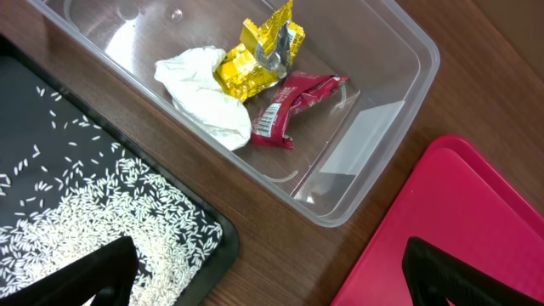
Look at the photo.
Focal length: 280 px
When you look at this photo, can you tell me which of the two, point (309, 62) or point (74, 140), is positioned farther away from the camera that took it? point (309, 62)
